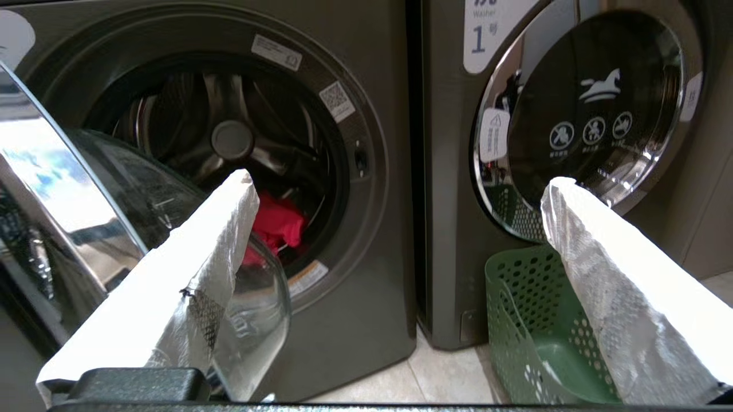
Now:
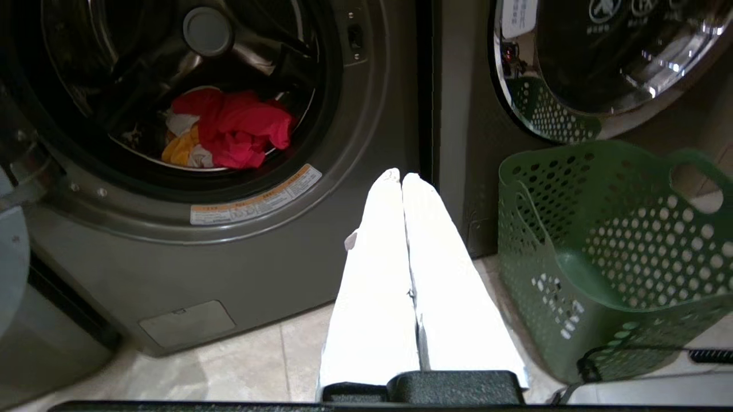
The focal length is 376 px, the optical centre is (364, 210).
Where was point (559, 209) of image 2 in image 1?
[543, 301]
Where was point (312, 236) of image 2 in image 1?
[316, 326]
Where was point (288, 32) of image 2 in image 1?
[301, 141]
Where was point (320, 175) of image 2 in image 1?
[327, 271]
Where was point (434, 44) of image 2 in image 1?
[425, 164]
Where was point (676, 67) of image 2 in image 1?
[626, 185]
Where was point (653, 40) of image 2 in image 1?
[605, 161]
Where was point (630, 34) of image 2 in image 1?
[585, 157]
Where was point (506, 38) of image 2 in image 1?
[483, 161]
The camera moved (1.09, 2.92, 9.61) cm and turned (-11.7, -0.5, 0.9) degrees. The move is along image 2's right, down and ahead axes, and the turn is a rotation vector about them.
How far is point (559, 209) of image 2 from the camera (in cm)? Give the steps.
Same point in image 1: (543, 301)
Lens distortion: small
With the camera's turn undone = (543, 301) rotated by (11.7, 0.5, -0.9) degrees = (543, 220)
Parallax in x = 543 - 559 = -16 px
Pixels from centre = 543 - 364 = 179 px
Depth = (focal length * move right - pixels from centre * move ahead) / parallax = (376 * 1.09 - 179 * 9.61) / (-16) = (409.84 - 1720.19) / (-16) = -1310.35 / (-16) = 81.9 cm
